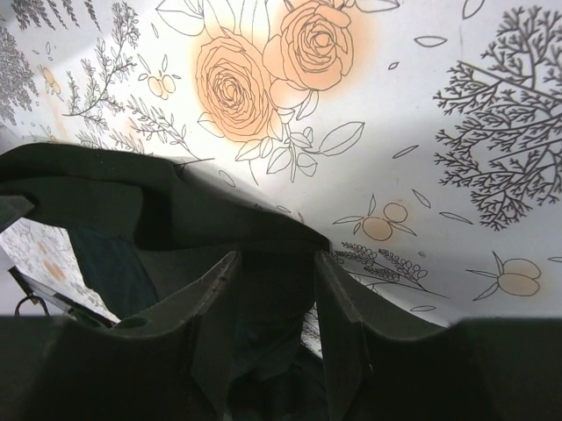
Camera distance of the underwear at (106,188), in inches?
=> Estimated at 9.0 in.
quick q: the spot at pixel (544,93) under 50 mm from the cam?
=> no
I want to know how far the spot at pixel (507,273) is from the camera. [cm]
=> That's 10.9 cm.
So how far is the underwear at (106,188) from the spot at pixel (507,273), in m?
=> About 0.226 m apart.
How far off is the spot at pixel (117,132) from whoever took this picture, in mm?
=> The spot at pixel (117,132) sits about 200 mm away.
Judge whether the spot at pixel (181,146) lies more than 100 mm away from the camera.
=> yes
